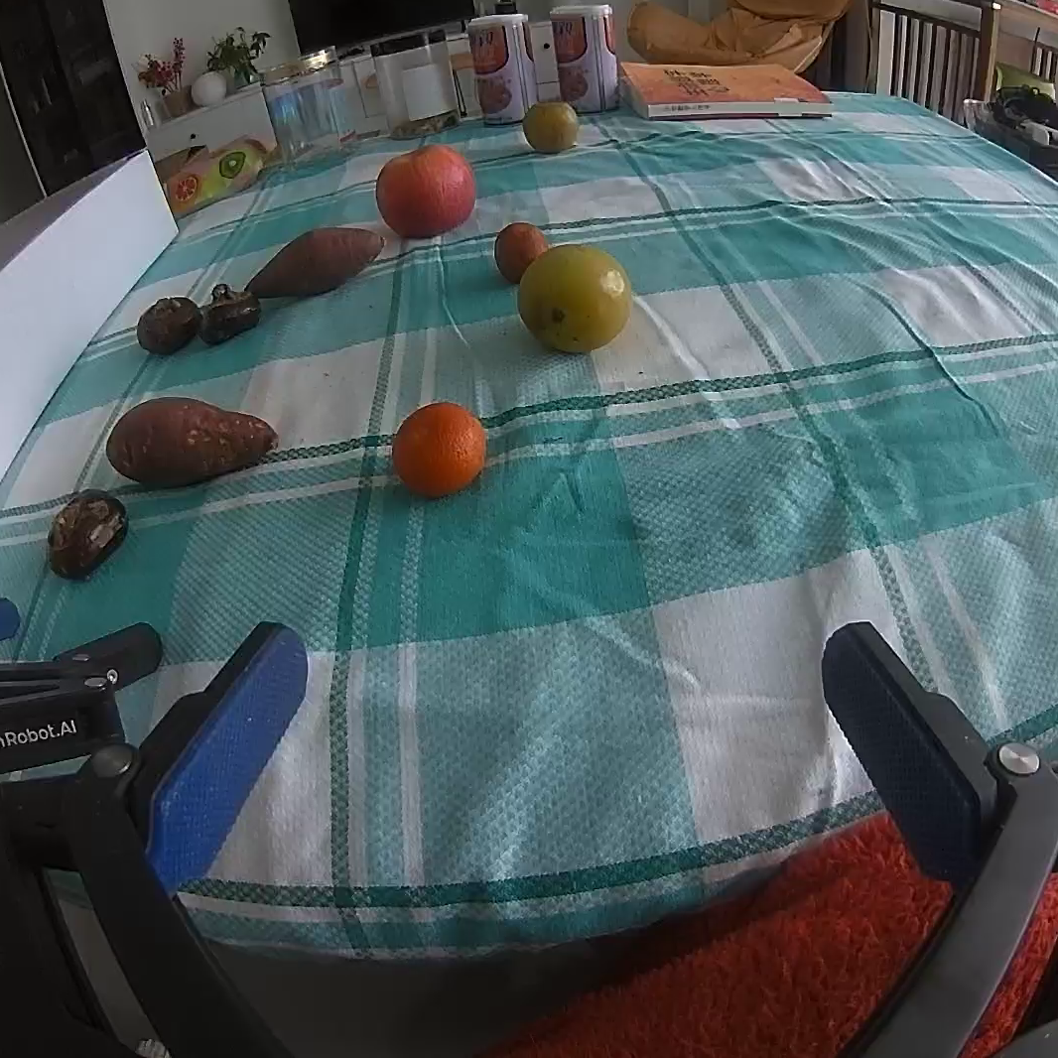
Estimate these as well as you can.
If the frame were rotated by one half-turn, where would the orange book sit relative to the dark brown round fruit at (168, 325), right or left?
Left
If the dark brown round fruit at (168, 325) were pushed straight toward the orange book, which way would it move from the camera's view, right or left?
Right
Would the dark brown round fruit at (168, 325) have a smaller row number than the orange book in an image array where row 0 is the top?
No
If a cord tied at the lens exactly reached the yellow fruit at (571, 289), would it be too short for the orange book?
Yes
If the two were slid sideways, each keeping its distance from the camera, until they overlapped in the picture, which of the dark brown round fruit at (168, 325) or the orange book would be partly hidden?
The orange book
